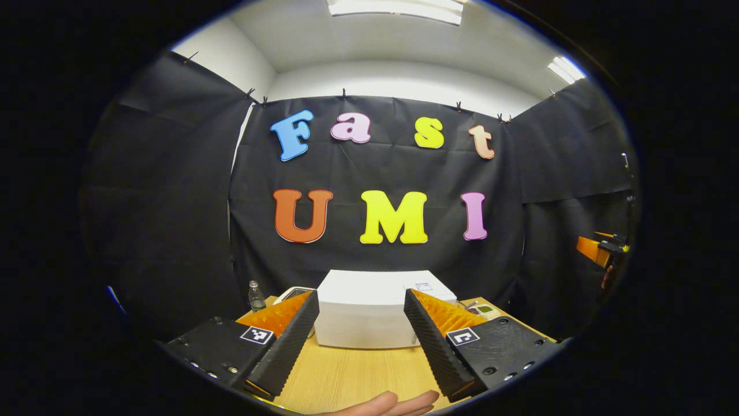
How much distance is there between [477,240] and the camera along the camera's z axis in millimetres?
866

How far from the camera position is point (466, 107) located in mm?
1012

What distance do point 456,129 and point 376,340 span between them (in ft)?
4.235

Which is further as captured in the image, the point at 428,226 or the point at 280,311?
the point at 428,226

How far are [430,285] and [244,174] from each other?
1014 mm

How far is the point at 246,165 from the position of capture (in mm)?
807

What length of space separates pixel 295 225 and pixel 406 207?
551 millimetres

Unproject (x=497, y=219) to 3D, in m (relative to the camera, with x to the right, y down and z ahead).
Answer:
(0.761, 0.063, 0.881)

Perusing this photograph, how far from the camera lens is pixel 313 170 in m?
0.902

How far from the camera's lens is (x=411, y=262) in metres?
0.862

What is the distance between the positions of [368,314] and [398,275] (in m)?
0.270

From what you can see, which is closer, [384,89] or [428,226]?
[428,226]

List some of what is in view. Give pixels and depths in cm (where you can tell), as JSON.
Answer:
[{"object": "white microwave oven", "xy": [369, 312], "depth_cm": 40.4}, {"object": "bottle", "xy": [254, 297], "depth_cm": 47.4}, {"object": "wooden table", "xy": [353, 376]}]

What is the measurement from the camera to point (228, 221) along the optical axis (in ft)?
2.467

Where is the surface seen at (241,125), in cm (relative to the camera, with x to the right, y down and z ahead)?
(-71.8, -55.3, 76.7)

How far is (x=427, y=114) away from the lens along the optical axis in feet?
3.222

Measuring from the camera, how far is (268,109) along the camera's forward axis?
90.4cm

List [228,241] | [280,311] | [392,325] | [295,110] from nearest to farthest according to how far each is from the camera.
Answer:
[280,311] → [392,325] → [228,241] → [295,110]
